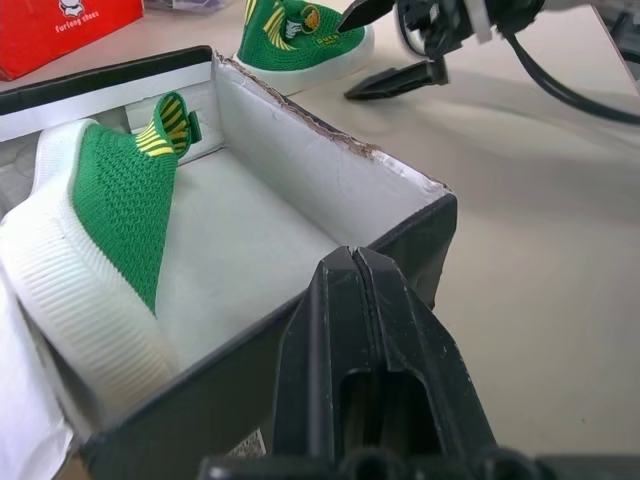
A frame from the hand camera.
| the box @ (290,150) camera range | 18.2 cm |
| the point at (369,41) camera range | 33.3 cm |
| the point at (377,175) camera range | 14.0 cm |
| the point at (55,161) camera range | 15.1 cm |
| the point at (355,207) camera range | 15.9 cm |
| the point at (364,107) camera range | 29.5 cm |
